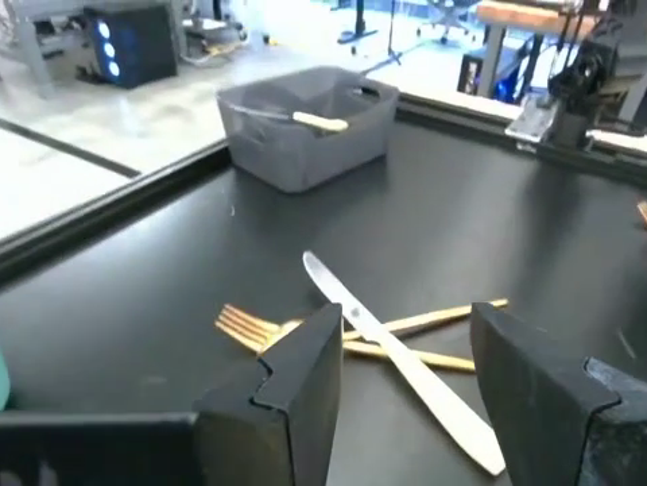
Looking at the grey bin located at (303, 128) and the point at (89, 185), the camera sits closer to the grey bin located at (303, 128).
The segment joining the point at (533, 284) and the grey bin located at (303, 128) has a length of 26.8 cm.
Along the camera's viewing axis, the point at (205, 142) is 254.8 cm out.
